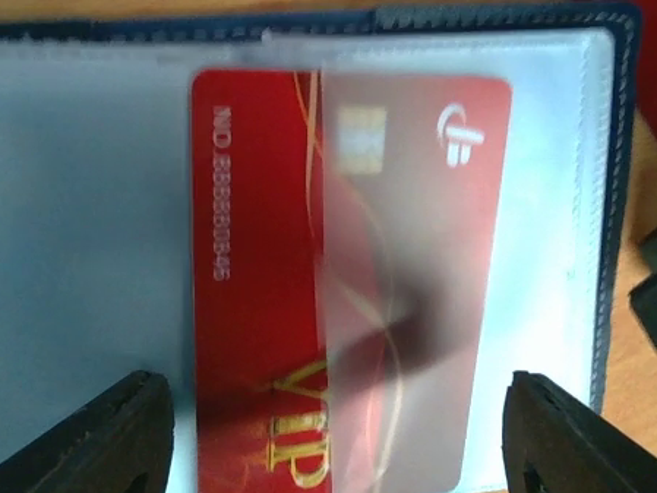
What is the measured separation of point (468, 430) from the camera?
0.438 feet

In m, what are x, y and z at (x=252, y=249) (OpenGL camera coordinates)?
(-0.014, 0.000, -0.103)

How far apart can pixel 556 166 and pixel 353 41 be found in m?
0.052

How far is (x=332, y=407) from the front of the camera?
0.391 ft

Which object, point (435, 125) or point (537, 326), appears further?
point (537, 326)

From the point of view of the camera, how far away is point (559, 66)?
0.110m

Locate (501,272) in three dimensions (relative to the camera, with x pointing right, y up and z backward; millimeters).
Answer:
(37, -5, -122)

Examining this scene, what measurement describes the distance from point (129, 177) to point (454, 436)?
0.297ft

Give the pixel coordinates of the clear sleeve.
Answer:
(550, 147)

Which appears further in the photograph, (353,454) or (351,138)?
(353,454)

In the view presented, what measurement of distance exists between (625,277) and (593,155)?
1.41 inches

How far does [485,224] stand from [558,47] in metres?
0.038

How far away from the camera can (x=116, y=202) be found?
95mm

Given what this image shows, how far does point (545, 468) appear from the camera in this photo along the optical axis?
87 millimetres

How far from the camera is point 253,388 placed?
0.369 ft

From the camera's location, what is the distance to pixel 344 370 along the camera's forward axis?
11.7 centimetres

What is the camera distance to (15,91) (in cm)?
8.5

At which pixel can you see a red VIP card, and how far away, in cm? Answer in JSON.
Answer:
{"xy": [265, 293], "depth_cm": 10.7}

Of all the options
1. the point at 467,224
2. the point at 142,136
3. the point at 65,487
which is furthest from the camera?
the point at 467,224
